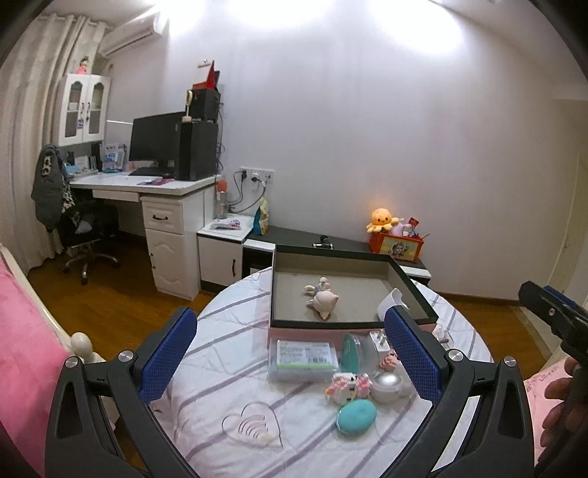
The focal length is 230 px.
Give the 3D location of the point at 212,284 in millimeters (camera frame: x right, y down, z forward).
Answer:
(-502, 276, 1422)

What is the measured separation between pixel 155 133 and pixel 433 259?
90.43 inches

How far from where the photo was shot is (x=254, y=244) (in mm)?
1295

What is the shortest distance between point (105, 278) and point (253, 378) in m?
1.72

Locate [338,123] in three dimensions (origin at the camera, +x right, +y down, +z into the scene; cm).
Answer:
(32.0, -75.3, 127.9)

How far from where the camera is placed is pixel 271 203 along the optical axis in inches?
60.70

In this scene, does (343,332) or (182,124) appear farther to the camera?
(182,124)

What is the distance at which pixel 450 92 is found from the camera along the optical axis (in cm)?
102.7

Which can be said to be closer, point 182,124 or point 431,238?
point 182,124

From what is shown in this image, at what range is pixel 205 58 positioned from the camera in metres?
1.18

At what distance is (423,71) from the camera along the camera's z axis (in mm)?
1017

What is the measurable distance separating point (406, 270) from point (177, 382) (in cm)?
129.7

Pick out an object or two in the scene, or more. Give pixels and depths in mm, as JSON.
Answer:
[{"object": "pink block toy", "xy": [347, 385], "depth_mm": 214}, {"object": "monitor", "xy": [154, 143], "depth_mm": 1326}, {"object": "teal oval case", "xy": [357, 416], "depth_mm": 184}, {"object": "dark-rimmed tray", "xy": [349, 324], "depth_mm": 285}, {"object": "round silver jar", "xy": [386, 384], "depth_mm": 215}, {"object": "green label", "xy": [303, 359], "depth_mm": 252}]

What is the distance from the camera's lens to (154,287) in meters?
1.37

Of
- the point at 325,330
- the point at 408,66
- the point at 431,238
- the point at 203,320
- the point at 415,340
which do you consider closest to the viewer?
the point at 415,340

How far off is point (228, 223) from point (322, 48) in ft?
4.41

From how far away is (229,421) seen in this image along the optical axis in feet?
0.60

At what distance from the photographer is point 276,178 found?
57.93 inches
